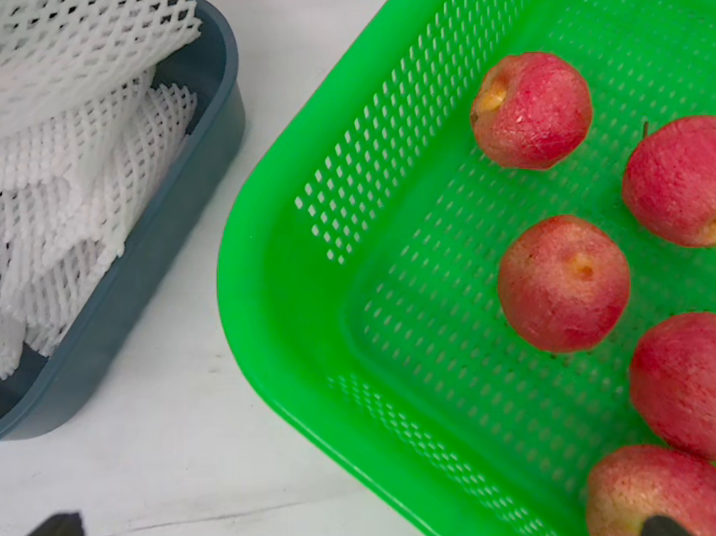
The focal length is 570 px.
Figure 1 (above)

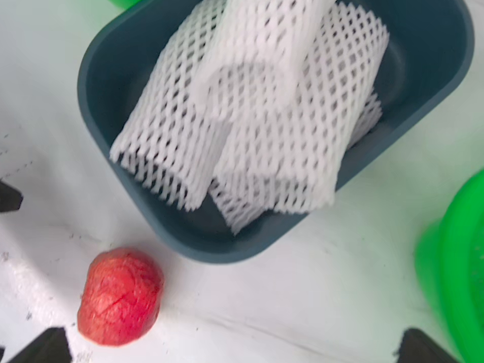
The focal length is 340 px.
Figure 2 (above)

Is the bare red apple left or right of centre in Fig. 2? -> left
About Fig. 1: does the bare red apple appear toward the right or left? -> right
